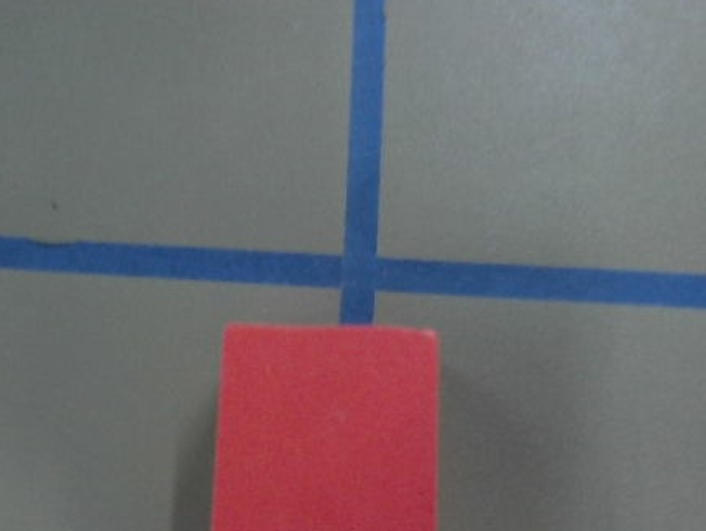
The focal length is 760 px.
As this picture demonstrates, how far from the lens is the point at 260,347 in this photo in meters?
0.173

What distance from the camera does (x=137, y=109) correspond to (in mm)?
235

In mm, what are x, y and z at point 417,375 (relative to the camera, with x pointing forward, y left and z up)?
(171, -14, -25)

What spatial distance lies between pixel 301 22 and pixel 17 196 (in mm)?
105

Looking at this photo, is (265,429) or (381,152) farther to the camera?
(381,152)

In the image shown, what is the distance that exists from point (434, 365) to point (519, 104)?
10.1 cm

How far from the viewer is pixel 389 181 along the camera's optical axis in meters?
0.231

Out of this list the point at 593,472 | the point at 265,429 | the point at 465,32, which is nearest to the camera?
the point at 265,429

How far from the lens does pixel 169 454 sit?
0.218m

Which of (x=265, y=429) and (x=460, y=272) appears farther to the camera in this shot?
(x=460, y=272)

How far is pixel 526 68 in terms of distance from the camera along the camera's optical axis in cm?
23.7

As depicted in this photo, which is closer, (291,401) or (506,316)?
(291,401)

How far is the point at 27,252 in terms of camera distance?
228 millimetres

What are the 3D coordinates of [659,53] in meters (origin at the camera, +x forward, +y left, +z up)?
(0.238, -0.092, 0.064)

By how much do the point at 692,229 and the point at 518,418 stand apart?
7.5 centimetres

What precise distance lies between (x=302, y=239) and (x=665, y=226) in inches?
4.17

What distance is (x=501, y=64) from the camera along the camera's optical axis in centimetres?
23.7

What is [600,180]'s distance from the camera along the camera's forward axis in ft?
0.760

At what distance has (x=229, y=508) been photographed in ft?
0.549

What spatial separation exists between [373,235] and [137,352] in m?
0.079

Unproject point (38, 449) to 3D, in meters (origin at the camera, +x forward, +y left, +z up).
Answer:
(0.218, 0.094, -0.055)

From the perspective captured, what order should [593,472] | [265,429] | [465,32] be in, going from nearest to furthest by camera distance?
[265,429]
[593,472]
[465,32]

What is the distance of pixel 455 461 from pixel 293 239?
80 millimetres
